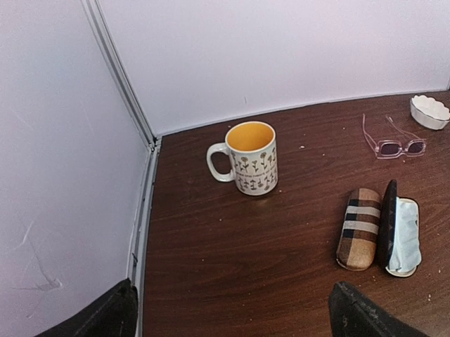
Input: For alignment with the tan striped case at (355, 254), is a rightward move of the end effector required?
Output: Yes
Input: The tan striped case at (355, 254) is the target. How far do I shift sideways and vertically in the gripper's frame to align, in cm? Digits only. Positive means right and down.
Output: 18.3, 14.8
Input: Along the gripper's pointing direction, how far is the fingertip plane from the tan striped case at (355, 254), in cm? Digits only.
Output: 17.2
